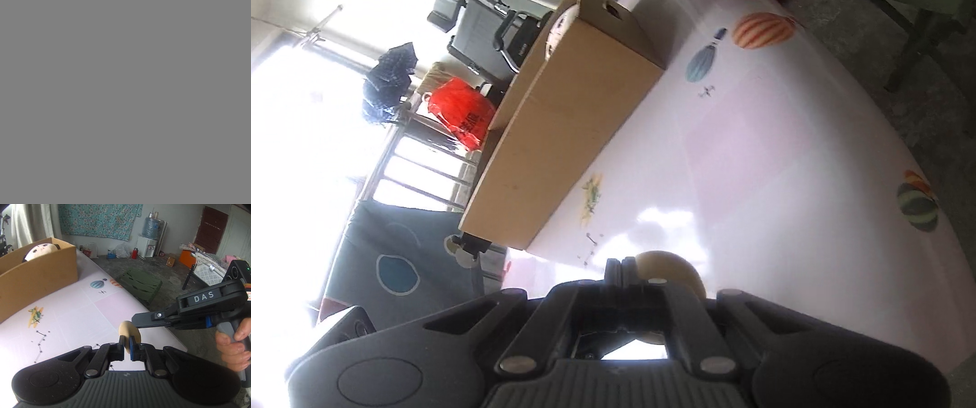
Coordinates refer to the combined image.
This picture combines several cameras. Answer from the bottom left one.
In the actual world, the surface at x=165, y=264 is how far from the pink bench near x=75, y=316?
1851 millimetres
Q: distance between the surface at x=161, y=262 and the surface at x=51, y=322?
1895 millimetres
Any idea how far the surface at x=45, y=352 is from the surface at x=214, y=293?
265 millimetres
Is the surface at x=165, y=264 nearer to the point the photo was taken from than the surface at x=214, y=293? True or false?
False
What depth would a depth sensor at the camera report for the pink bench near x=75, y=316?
235 millimetres
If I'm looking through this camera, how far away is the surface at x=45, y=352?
166 millimetres
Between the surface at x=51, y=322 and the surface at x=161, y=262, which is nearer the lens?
The surface at x=51, y=322
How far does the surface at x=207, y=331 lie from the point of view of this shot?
866 millimetres
